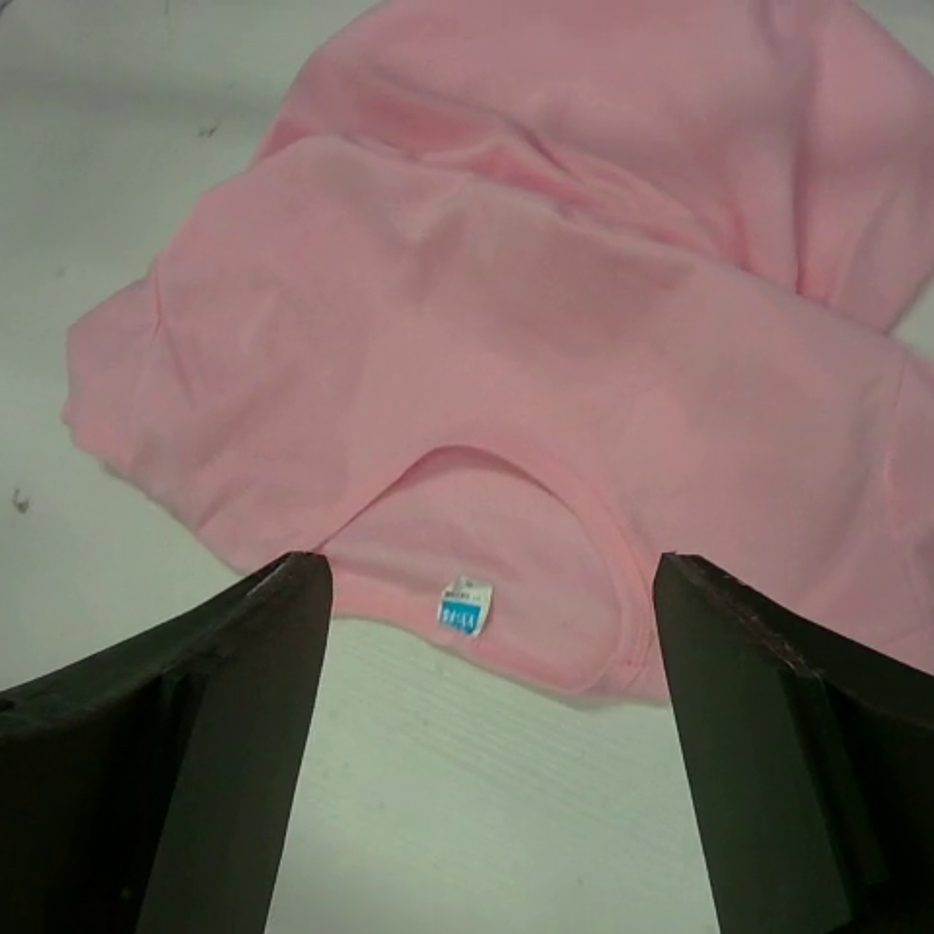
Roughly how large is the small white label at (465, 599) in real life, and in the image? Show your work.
Physical span ≈ 2.4 cm
Endpoints: (456, 629), (472, 581)
Apparent span = √((472 - 456)² + (629 - 581)²) = 51 px
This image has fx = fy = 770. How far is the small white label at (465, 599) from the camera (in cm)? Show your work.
Depth = focal length · physical span / apparent span = 770 · 2.4 / 51 = 36.2 cm
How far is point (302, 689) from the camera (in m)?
0.133
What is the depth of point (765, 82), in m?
0.414
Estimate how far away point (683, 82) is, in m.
0.428
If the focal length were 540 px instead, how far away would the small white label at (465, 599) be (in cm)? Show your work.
Depth = focal length · physical span / apparent span = 540 · 2.4 / 51 = 25.4 cm
